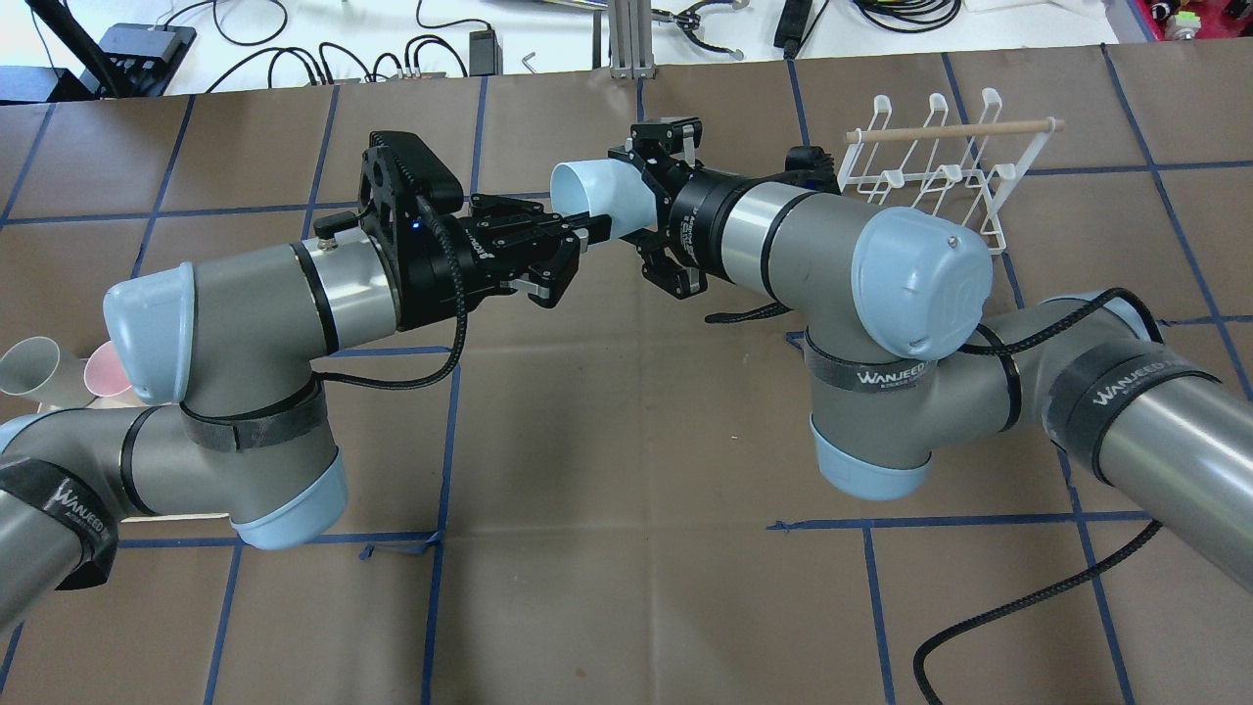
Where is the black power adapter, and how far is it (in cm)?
(485, 54), 120.5 cm
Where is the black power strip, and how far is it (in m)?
(792, 20), 1.202 m
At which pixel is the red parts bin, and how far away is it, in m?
(1218, 19), 1.142 m
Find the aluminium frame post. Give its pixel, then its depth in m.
(629, 43), 1.006 m
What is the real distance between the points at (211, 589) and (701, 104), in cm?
91.5
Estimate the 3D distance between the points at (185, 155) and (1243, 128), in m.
1.569
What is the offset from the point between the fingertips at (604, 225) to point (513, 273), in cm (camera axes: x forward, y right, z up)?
-7.9, -6.1, -4.8
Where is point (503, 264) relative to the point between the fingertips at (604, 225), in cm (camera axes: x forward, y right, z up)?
-7.7, -6.8, -4.2
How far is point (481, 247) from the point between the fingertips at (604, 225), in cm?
11.2
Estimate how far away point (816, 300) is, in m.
0.397
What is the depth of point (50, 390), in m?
0.838
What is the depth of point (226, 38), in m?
1.287
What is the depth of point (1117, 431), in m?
0.369
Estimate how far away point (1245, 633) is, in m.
0.712
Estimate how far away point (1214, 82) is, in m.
1.009
